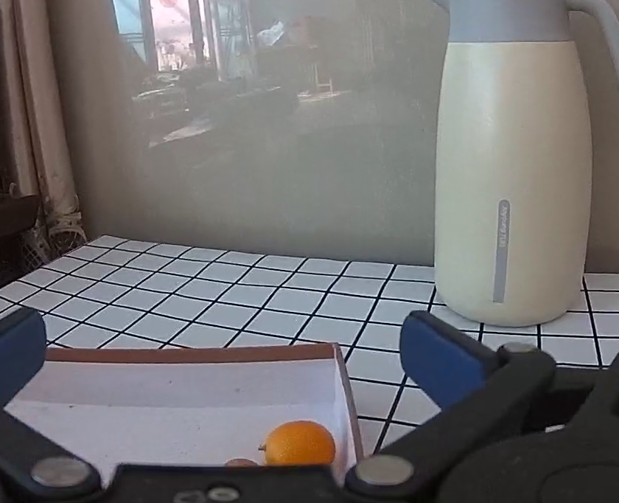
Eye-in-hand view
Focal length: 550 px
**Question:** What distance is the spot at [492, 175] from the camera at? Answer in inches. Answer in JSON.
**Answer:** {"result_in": 15.1}

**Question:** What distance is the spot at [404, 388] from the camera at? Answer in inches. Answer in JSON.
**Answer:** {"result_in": 14.3}

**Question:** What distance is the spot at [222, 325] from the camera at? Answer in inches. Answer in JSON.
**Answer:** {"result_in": 18.0}

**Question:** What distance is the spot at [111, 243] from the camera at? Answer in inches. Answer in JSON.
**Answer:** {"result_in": 25.8}

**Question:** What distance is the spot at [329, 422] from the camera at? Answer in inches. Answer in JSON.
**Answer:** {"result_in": 12.9}

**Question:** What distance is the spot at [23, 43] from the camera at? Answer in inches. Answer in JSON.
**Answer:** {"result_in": 23.8}

